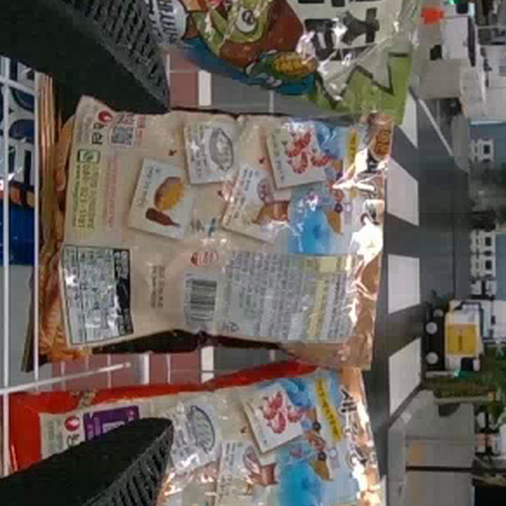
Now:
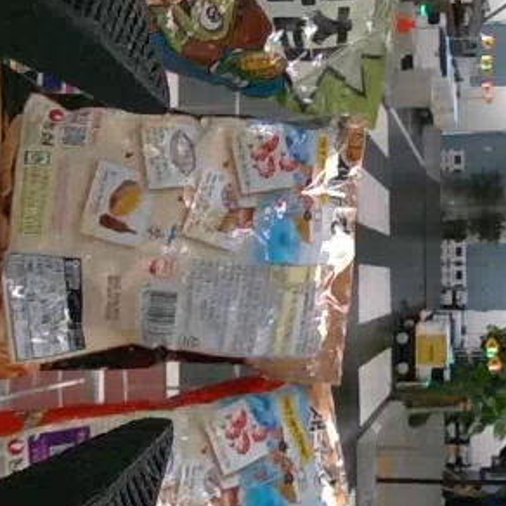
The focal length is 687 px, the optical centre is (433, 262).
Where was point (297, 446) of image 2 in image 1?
[329, 426]
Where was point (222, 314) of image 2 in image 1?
[259, 302]
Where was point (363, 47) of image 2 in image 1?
[390, 46]
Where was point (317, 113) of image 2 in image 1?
[348, 110]
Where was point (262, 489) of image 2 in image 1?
[297, 466]
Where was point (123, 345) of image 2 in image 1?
[168, 330]
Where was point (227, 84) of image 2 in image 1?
[262, 83]
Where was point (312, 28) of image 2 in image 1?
[342, 29]
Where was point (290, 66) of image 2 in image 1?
[321, 66]
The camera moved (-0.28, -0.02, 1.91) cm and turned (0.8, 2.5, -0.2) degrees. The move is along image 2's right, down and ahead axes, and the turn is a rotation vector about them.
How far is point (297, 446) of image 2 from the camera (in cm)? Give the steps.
In image 1: (329, 426)
Lens distortion: small
Corrected for the turn = (329, 426) rotated by (-0.8, -2.5, 0.2) degrees = (297, 437)
Disparity in y = 437 - 446 = -9 px, too small to triangulate
Depth ~ 41.1 cm
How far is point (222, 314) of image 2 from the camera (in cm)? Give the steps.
In image 1: (259, 302)
Lens distortion: small
Corrected for the turn = (259, 302) rotated by (-0.8, -2.5, 0.2) degrees = (226, 312)
Disparity in x = 226 - 222 = 4 px, too small to triangulate
Depth ~ 39.4 cm
